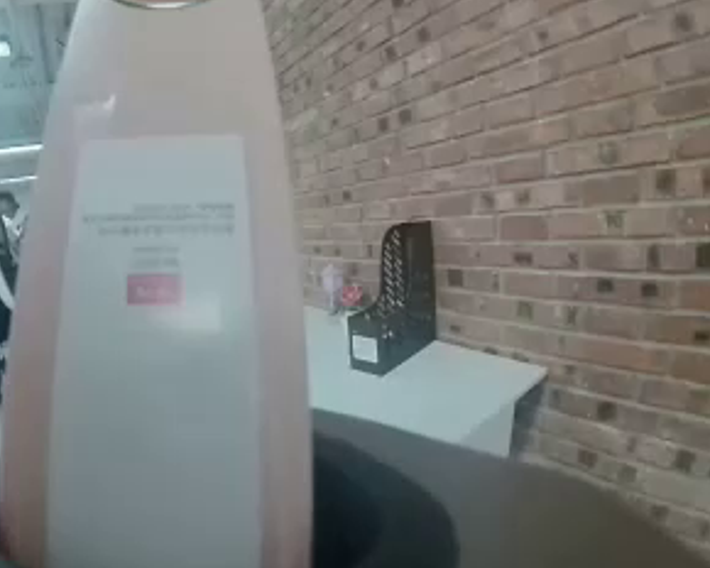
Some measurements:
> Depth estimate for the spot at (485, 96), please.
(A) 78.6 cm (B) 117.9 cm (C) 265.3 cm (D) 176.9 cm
(A) 78.6 cm
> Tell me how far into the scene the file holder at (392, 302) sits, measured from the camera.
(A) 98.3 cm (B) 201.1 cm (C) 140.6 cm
(A) 98.3 cm
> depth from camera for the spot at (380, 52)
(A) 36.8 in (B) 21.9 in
(A) 36.8 in
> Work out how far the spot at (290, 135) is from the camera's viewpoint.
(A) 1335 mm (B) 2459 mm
(A) 1335 mm
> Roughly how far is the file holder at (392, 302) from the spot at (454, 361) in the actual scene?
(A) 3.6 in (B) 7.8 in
(B) 7.8 in
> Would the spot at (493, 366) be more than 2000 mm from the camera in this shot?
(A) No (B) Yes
(A) No
